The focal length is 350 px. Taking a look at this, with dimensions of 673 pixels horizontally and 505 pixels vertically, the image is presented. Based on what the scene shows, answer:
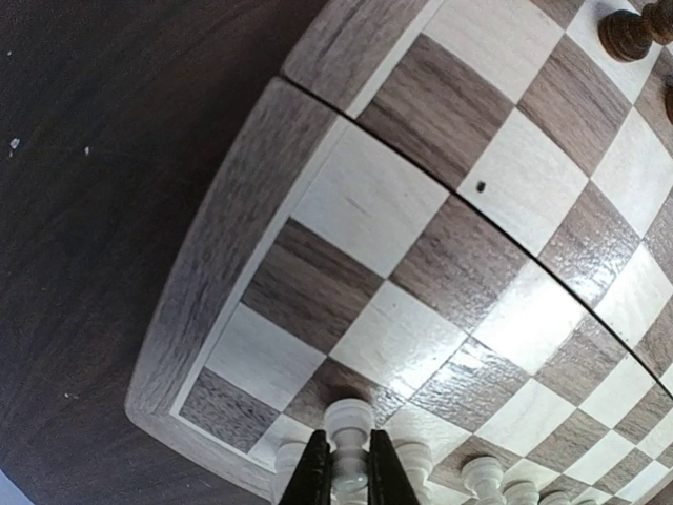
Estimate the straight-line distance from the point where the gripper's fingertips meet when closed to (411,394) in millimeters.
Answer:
26

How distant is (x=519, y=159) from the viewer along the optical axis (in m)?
0.083

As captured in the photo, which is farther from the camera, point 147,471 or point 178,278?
point 147,471

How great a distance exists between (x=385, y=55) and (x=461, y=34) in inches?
0.82

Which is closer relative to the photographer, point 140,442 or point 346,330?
point 346,330

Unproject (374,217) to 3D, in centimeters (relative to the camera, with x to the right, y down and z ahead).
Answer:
(0.7, -1.2, 9.0)

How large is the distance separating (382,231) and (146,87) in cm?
10.0

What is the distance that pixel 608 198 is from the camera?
8.4cm

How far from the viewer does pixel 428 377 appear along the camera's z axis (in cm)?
10.4

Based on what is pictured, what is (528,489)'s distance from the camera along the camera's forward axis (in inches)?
4.60

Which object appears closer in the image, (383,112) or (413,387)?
(383,112)

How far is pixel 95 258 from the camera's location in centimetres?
12.6

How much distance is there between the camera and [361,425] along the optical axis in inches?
3.70

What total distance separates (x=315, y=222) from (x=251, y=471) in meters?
0.106

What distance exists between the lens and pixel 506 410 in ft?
0.352

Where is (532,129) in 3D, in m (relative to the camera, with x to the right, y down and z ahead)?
(0.049, -0.035, 0.080)

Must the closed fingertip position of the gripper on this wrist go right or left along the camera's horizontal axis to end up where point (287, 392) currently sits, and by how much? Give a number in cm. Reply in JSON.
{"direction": "left", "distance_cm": 2.0}

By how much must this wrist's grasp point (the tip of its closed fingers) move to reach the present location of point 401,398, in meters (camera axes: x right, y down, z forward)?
(0.017, -0.010, 0.014)

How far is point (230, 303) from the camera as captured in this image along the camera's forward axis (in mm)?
100

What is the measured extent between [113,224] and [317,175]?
0.093 metres

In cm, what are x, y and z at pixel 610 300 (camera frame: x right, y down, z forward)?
(8.6, 1.2, 9.3)

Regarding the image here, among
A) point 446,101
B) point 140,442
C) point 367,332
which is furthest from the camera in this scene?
point 140,442

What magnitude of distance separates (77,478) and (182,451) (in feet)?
0.584

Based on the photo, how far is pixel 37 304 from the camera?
0.137 meters

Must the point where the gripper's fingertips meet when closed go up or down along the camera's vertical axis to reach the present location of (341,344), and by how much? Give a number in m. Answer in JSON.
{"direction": "up", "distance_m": 0.029}

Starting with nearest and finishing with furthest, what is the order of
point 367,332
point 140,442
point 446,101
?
point 446,101 < point 367,332 < point 140,442

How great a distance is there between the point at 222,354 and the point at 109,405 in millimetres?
112
